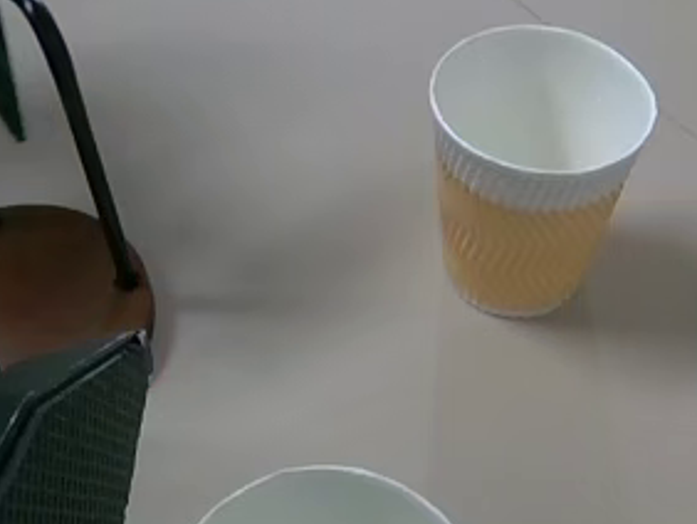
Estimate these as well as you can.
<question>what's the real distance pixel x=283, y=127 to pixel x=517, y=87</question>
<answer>11.5 cm.</answer>
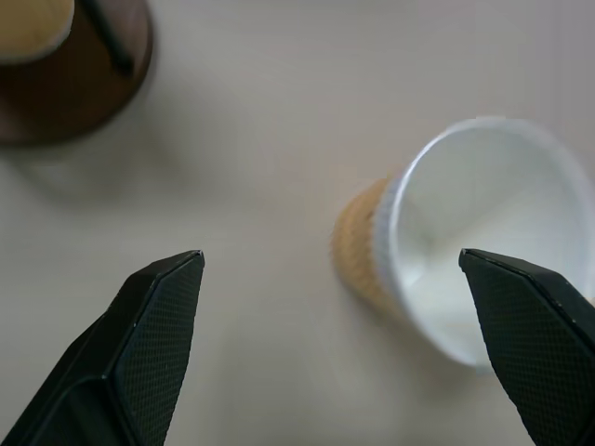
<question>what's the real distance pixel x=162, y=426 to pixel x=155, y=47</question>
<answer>17.0 cm.</answer>
